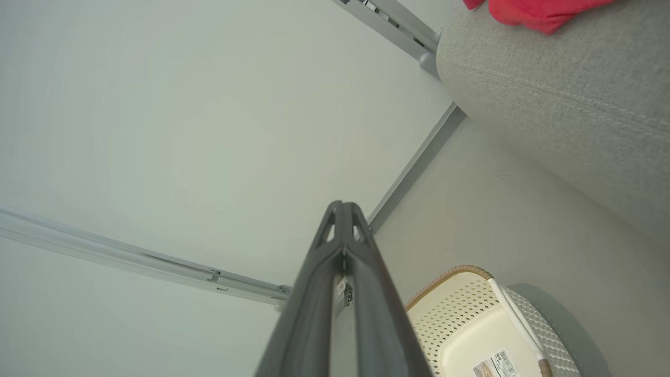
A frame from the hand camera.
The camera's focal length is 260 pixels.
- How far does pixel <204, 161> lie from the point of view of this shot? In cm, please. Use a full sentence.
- The photo places pixel <204, 161> at a depth of 76.3 cm.
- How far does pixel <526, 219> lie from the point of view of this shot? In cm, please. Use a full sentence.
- The photo places pixel <526, 219> at a depth of 49.6 cm.
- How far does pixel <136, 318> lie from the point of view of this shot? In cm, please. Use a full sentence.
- The photo places pixel <136, 318> at a depth of 75.4 cm.
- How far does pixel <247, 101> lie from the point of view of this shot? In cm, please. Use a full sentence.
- The photo places pixel <247, 101> at a depth of 68.0 cm.
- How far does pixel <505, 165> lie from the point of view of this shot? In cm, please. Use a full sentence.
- The photo places pixel <505, 165> at a depth of 58.4 cm.
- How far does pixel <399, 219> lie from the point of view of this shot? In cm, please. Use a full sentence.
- The photo places pixel <399, 219> at a depth of 88.3 cm.
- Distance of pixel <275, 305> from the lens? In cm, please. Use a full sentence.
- Pixel <275, 305> is at a depth of 86.3 cm.
